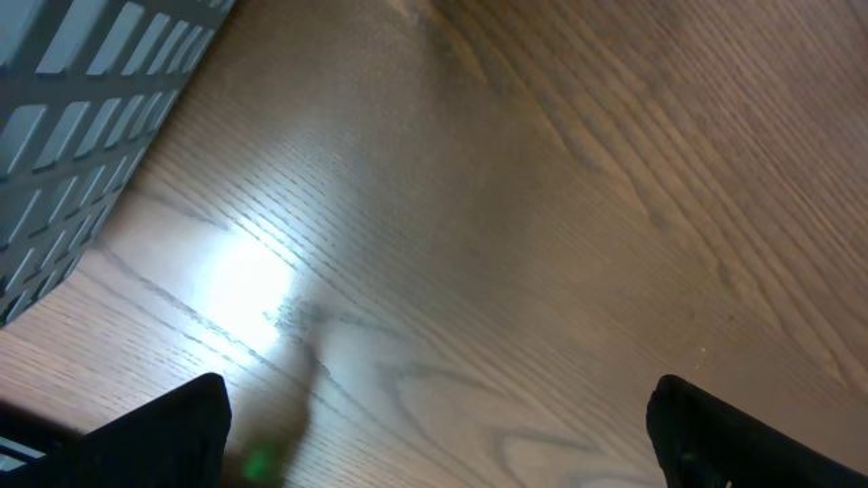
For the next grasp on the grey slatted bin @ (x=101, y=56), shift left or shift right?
Left.
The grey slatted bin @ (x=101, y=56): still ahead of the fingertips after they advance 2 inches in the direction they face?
Yes.
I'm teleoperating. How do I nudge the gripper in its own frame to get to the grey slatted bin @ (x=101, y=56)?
4.5 inches left, 2.5 inches up, 3.6 inches forward.
